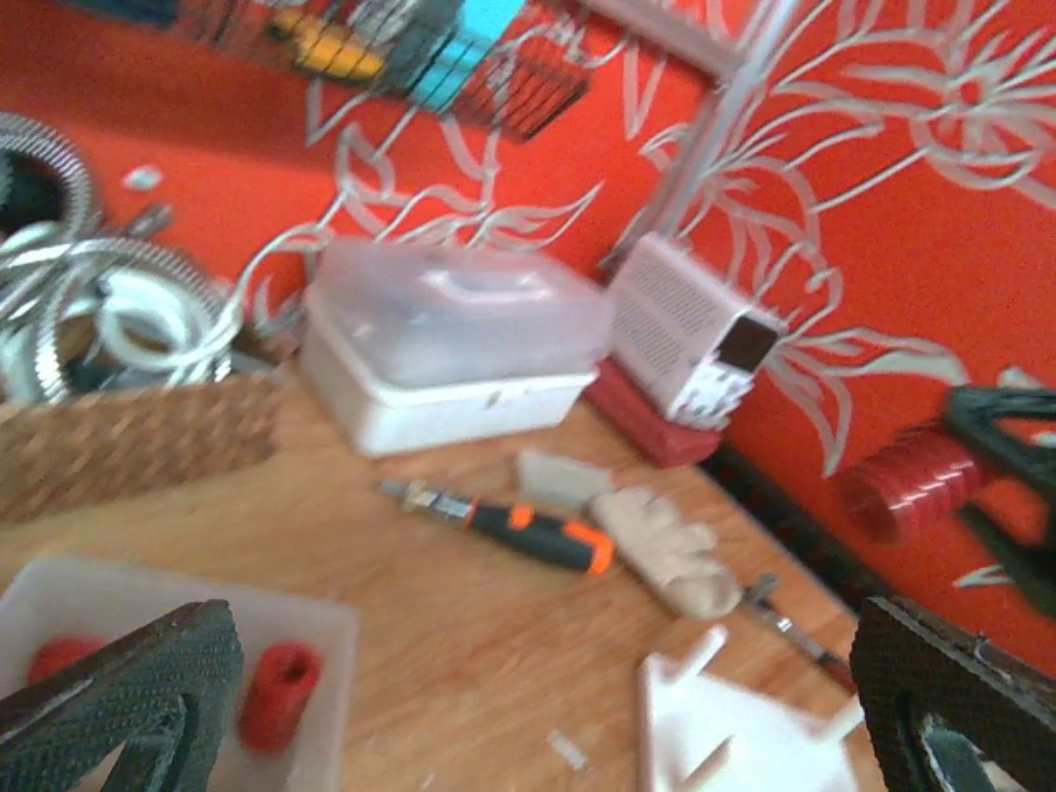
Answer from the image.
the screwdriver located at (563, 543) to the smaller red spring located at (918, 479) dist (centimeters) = 32
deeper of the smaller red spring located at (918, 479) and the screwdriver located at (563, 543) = screwdriver
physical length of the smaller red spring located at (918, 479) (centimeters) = 4
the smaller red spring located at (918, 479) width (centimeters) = 3
